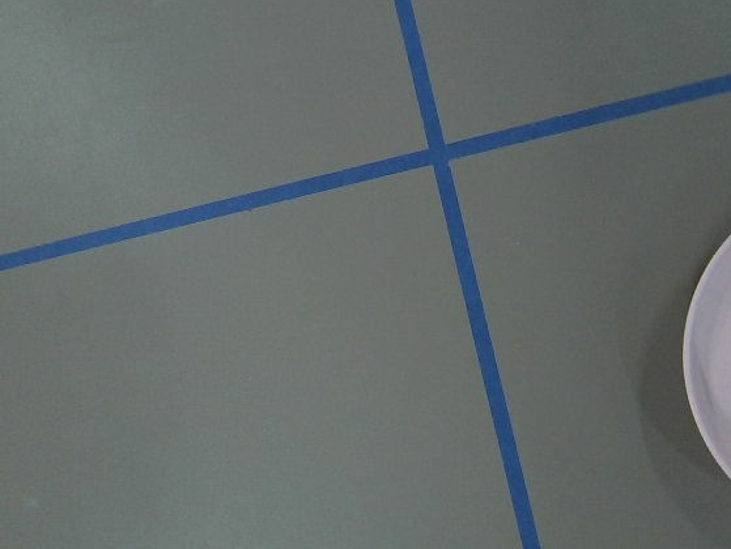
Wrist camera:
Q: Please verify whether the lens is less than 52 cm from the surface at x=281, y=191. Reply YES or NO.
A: YES
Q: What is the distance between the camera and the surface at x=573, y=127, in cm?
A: I'd estimate 36 cm.
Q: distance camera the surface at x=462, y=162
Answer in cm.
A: 37 cm, roughly.
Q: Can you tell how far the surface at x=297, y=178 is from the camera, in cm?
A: It's 38 cm away.
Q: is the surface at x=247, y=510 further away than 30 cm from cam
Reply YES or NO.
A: YES
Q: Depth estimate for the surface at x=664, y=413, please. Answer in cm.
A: Somewhere near 35 cm.
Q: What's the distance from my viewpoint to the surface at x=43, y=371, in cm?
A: About 40 cm from the camera.
